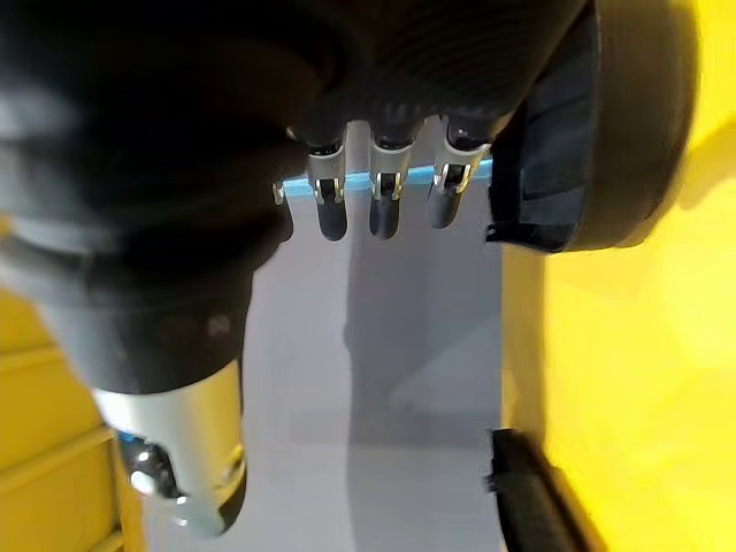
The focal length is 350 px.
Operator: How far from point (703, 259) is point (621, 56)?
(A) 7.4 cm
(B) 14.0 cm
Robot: A
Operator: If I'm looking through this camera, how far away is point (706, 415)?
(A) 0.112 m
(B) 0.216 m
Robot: A
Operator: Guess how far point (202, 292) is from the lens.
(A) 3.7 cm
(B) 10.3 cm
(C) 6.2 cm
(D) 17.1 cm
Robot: C
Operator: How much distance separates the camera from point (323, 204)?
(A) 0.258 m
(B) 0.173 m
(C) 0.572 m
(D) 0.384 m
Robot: B
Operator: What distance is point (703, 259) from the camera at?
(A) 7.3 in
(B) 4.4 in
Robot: B
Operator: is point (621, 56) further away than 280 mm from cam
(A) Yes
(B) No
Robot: B
